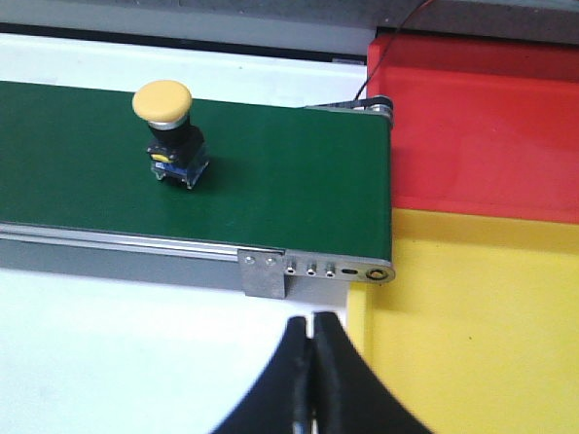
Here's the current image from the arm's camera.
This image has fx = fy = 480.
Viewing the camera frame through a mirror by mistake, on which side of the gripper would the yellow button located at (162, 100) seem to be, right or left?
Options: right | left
right
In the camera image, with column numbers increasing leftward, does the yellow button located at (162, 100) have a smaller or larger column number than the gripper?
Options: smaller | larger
larger
